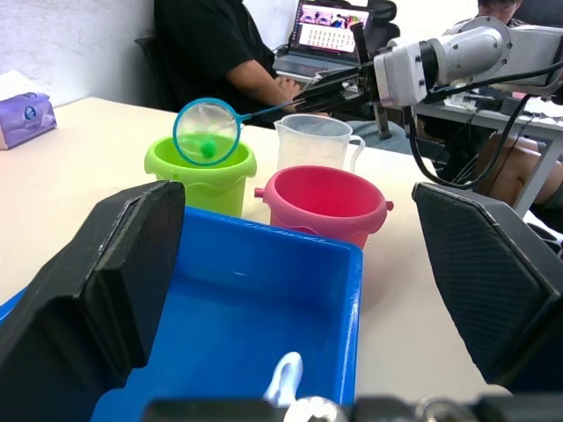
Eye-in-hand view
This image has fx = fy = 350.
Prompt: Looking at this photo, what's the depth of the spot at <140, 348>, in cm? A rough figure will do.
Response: 7

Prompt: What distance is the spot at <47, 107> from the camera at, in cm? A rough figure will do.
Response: 59

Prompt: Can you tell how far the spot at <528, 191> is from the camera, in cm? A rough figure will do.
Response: 113

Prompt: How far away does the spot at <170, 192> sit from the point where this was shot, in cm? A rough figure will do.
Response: 9

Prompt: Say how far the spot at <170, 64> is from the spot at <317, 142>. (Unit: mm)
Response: 760

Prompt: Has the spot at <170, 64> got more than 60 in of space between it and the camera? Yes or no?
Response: No.

